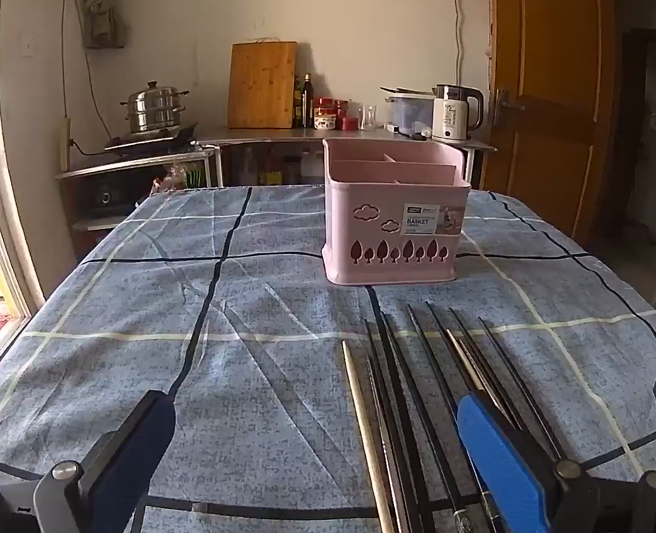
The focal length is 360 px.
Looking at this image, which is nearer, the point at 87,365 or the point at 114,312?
the point at 87,365

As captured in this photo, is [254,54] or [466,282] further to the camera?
[254,54]

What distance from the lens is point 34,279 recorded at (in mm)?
1109

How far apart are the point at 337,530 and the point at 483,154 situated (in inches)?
63.61

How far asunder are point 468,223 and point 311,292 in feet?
1.080

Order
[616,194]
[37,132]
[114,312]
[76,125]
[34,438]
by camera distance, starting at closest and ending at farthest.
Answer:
[34,438]
[114,312]
[37,132]
[76,125]
[616,194]

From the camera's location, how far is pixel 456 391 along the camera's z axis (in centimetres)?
24.6

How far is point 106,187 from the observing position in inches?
54.32

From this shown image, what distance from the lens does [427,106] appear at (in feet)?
4.737

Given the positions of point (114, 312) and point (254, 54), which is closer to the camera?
point (114, 312)

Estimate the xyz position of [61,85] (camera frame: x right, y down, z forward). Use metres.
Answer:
(-1.135, -0.812, 1.096)

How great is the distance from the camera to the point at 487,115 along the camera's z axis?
145.2 centimetres

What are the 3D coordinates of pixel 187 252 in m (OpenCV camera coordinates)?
(-0.179, -0.020, 0.438)

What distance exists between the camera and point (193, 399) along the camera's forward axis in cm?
23.1

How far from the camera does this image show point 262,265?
0.409 m

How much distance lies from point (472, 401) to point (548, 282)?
0.372m

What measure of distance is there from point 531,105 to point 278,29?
1.230m

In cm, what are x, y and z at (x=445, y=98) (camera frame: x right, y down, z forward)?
(46.4, -66.9, 126.7)

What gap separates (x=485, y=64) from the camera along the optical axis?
1.568 m

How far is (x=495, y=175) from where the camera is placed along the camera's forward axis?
149.2cm

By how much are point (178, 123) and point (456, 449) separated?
5.233ft

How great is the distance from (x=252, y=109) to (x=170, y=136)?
0.470m

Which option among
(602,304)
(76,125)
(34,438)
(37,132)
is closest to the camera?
(34,438)
